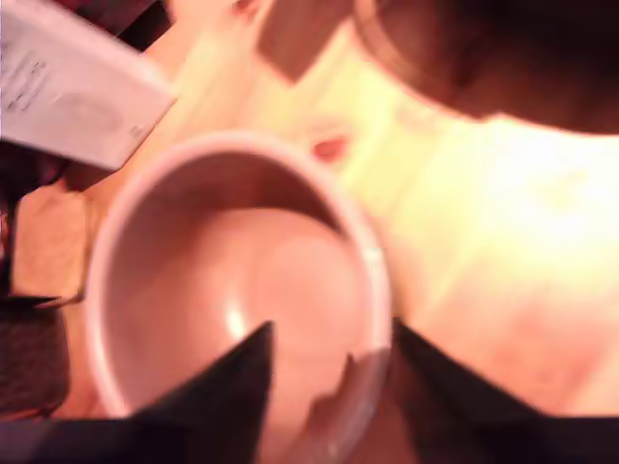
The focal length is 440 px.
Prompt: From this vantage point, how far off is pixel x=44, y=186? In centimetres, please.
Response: approx. 37.0 centimeters

